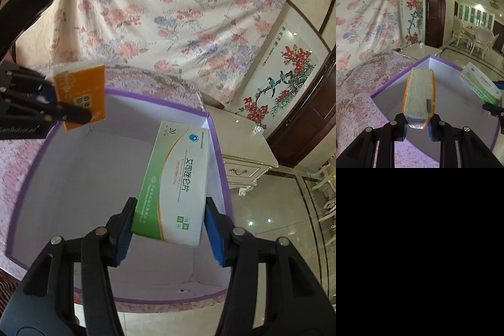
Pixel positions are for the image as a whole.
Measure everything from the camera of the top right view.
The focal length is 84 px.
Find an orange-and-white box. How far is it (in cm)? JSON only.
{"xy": [420, 92], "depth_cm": 6.8}
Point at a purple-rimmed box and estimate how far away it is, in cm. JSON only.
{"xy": [396, 77], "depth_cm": 20.8}
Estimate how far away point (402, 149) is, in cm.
18.4
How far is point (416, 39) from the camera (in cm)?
120.8
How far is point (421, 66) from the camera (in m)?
0.28
